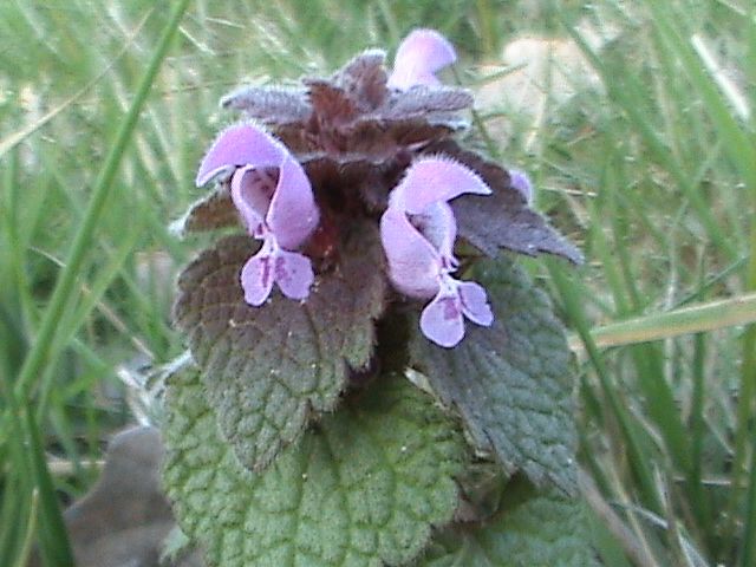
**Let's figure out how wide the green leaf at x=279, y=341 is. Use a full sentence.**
For the green leaf at x=279, y=341, the width is 0.4 in.

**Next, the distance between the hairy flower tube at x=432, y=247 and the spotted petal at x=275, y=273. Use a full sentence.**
Taking depth into account, the hairy flower tube at x=432, y=247 and the spotted petal at x=275, y=273 are 0.3 in apart.

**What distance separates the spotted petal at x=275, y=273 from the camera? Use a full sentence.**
The camera sees the spotted petal at x=275, y=273 at a depth of 3.8 in.

